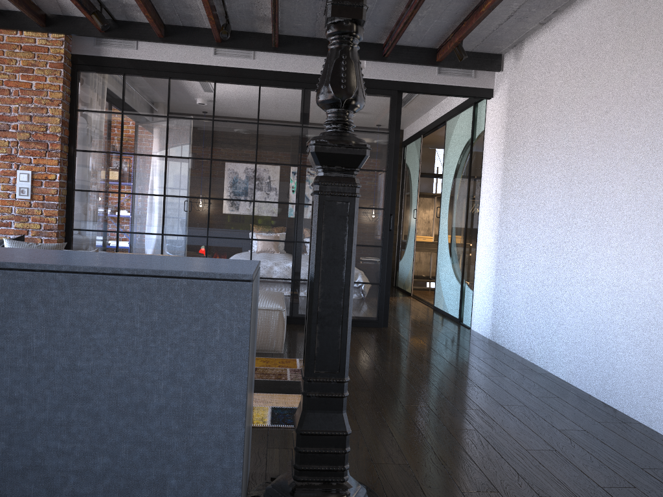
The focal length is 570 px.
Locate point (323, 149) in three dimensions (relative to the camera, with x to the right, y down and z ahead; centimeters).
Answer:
(-3, -34, 190)

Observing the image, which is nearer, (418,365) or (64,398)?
(64,398)

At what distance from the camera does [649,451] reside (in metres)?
2.76

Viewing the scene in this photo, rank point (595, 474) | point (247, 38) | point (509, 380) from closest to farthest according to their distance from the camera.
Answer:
point (595, 474) < point (509, 380) < point (247, 38)

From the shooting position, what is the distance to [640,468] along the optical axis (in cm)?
254

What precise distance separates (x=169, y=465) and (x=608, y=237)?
9.93 ft

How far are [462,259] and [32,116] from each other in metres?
4.51

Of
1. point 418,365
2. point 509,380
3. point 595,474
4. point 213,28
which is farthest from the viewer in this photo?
point 213,28

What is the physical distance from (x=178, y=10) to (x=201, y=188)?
159cm

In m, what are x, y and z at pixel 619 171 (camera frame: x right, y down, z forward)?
(1.77, -0.49, 3.53)

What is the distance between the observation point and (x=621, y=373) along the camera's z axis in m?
3.39

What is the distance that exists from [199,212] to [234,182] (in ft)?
1.46

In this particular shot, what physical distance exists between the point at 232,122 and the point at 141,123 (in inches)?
33.9

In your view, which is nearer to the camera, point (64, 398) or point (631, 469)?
point (64, 398)

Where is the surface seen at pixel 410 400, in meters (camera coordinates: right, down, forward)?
(0.46, 0.87, 3.36)

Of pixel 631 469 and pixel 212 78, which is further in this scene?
pixel 212 78

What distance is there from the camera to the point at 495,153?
18.4 ft

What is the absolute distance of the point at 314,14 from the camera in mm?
4748

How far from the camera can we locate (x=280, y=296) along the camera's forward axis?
5.02m

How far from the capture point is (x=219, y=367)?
5.39ft

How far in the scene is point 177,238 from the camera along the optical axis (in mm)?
5553

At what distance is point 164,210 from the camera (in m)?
5.53

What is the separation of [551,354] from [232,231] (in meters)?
3.07
